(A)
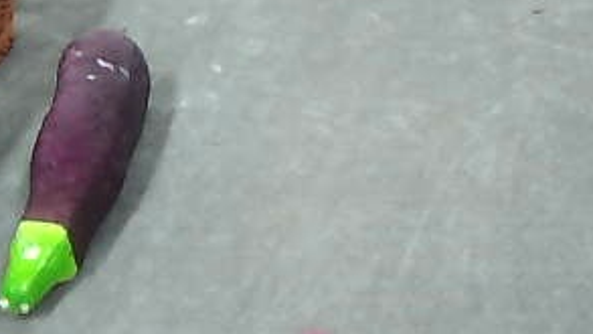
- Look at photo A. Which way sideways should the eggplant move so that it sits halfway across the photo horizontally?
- Right
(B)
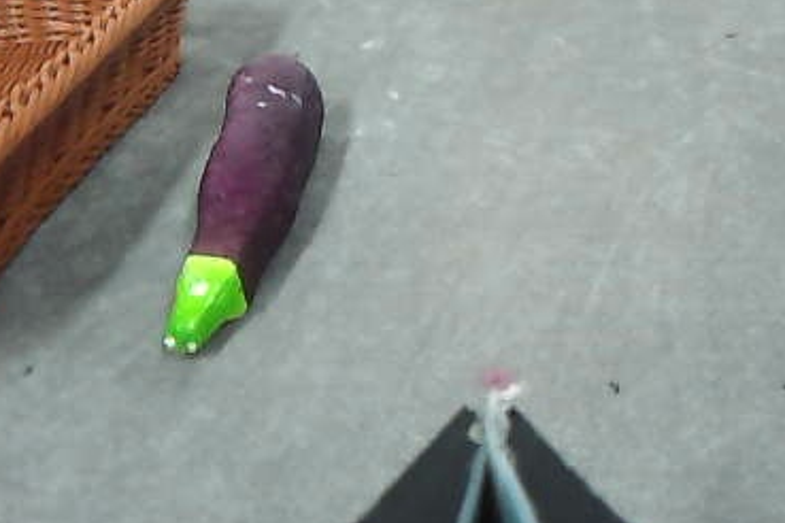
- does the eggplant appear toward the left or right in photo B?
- Left
